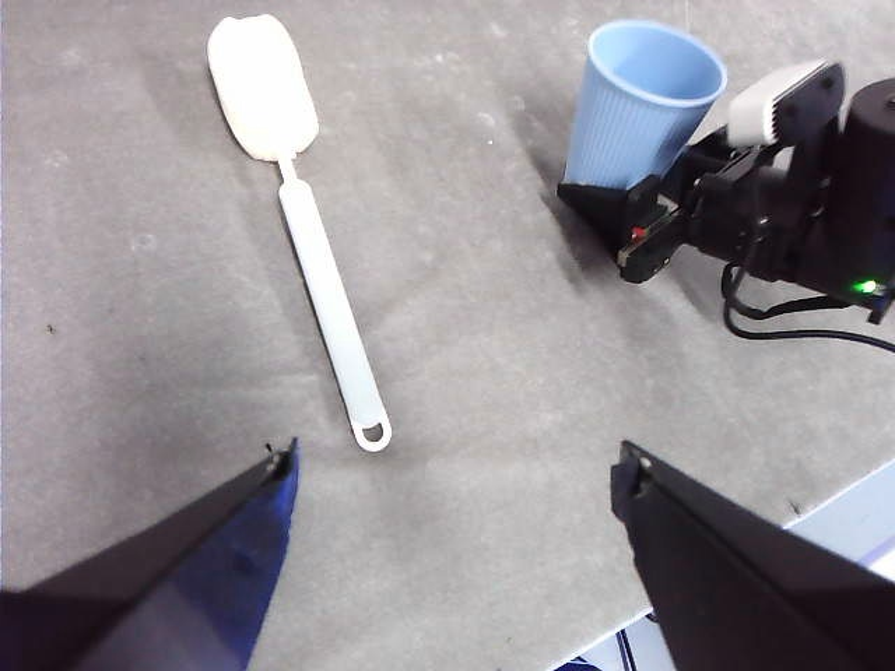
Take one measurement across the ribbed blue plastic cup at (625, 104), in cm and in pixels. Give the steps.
Real span ≈ 6.9 cm
Opposite edges: (580, 96), (701, 119)
Span in the image = √((701 - 580)² + (119 - 96)²) = 123 px
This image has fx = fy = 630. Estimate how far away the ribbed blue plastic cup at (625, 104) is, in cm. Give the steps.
Distance = focal length × real span / span in the image = 630 × 6.9 / 123 = 35.3 cm
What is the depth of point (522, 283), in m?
0.42
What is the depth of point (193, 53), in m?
0.43
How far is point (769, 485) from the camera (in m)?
0.40
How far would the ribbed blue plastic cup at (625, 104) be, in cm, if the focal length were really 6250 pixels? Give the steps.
Distance = focal length × real span / span in the image = 6250 × 6.9 / 123 = 350.6 cm
